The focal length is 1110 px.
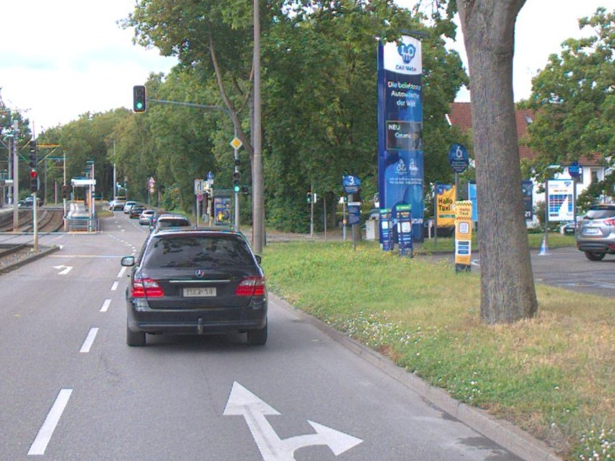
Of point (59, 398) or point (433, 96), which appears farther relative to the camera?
point (433, 96)

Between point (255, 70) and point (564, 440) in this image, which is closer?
point (564, 440)

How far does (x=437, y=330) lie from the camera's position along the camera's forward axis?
521 inches

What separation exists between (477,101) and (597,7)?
39627 millimetres

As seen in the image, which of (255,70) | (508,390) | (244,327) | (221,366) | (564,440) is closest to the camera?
(564,440)

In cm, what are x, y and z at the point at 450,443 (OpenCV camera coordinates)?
(103, 146, 812)

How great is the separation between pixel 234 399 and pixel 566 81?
43.1m

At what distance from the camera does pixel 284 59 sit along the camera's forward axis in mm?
39689

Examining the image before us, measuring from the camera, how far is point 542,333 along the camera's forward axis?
480 inches

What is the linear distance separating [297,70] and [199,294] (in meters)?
30.5

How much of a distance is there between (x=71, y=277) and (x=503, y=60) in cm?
1864

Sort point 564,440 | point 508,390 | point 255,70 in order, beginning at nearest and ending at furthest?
point 564,440, point 508,390, point 255,70

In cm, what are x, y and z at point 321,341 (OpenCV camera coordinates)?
(18, 138, 1462)

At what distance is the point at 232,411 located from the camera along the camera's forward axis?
9.26 meters

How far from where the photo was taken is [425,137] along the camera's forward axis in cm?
4418

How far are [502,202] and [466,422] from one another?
15.0ft

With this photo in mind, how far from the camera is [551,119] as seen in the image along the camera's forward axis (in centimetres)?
5364

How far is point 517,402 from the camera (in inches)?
343

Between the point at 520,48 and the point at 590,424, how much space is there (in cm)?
631

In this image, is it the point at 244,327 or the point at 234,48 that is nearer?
the point at 244,327

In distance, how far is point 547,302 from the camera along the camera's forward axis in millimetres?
14792

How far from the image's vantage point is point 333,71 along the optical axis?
149ft

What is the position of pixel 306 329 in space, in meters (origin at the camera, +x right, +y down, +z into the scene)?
(-0.01, 1.35, 16.02)
